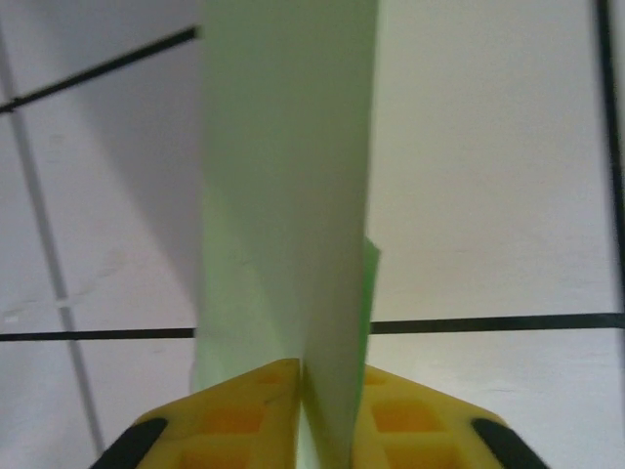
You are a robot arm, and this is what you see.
Query: I need to line up with the paper plane seen at (x=288, y=176). How far sideways? Roughly is fine. Tell me briefly.
Result: I'd say 8 millimetres left.
Query: Given the gripper's current pointing direction, how far ahead of the fingertips is the paper plane seen at (x=288, y=176)? Roughly is fine. Tell me briefly.
Result: Close to 45 millimetres.
